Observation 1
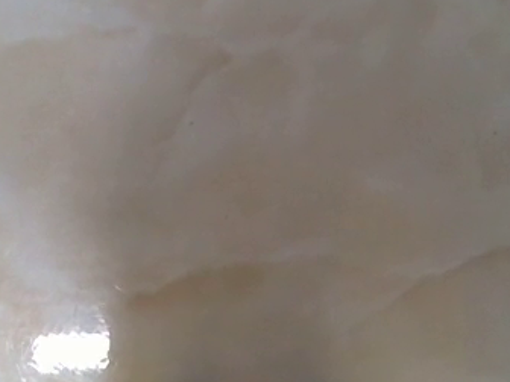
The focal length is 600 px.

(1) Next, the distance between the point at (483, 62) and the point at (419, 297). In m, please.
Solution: 0.033 meters
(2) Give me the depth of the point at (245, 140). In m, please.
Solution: 0.080 meters
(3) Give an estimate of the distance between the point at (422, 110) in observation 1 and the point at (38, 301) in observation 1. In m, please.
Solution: 0.063 meters
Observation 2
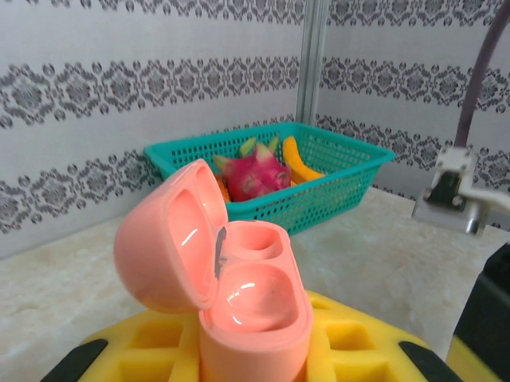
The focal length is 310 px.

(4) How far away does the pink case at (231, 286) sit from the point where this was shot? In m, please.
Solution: 0.069 meters
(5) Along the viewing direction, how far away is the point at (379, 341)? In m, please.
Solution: 0.062 meters
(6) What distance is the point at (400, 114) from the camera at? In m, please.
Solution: 0.647 meters
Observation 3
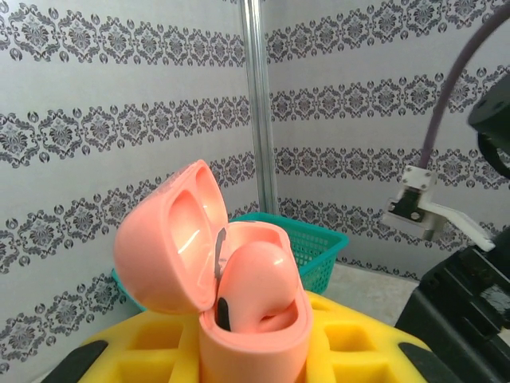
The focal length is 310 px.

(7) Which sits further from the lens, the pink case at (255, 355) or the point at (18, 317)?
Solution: The point at (18, 317)
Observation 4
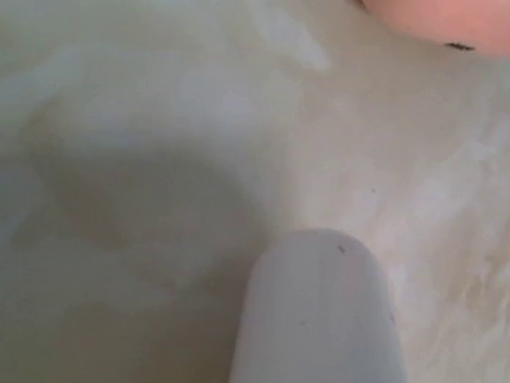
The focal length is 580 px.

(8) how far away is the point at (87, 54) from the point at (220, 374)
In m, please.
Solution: 0.055 meters
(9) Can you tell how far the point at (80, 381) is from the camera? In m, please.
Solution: 0.084 meters
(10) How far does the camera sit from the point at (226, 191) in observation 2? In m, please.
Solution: 0.500 meters
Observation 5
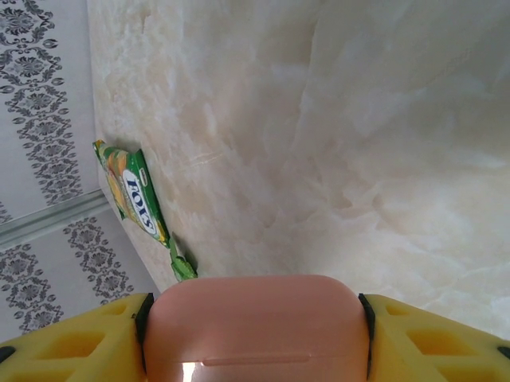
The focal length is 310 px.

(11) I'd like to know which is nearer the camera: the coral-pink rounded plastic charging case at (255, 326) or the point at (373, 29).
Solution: The coral-pink rounded plastic charging case at (255, 326)
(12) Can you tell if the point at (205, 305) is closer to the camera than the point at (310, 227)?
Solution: Yes
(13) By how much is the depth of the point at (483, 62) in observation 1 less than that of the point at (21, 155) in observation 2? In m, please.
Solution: 0.318 meters
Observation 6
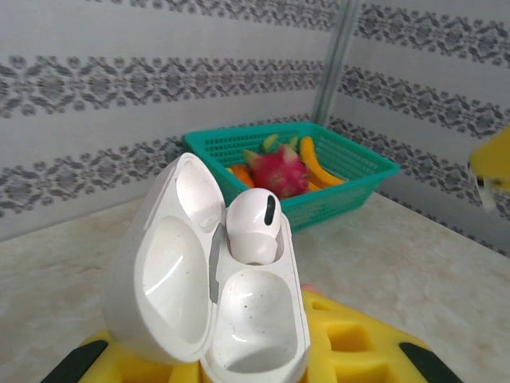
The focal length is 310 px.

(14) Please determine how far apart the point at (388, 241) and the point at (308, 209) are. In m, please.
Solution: 0.182 meters
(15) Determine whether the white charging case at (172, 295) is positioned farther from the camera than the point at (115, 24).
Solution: No
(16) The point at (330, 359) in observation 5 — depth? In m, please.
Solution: 0.073 meters
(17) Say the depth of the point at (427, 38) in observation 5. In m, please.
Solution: 0.110 meters
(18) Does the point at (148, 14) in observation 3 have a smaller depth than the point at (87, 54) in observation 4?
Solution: No
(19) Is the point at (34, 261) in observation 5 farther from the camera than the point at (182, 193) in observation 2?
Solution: Yes
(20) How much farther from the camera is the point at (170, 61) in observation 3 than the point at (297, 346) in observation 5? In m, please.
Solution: 0.511 meters
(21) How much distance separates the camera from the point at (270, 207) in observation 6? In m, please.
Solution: 0.084 meters
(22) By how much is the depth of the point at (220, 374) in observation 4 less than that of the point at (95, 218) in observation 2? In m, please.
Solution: 0.391 meters
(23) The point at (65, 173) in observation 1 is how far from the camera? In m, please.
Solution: 0.084 meters
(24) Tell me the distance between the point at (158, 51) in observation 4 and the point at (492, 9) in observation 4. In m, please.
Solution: 0.066 meters
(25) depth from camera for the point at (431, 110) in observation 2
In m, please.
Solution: 0.606 meters
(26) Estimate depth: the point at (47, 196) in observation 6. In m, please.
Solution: 0.445 meters
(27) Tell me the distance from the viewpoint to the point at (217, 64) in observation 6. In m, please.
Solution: 0.557 meters
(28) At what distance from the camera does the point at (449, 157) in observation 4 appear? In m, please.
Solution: 0.140 meters
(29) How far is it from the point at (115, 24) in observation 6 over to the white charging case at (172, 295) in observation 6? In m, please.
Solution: 0.457 meters
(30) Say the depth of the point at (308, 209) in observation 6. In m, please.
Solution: 0.503 meters
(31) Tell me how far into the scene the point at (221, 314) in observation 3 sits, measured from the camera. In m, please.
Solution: 0.063 meters
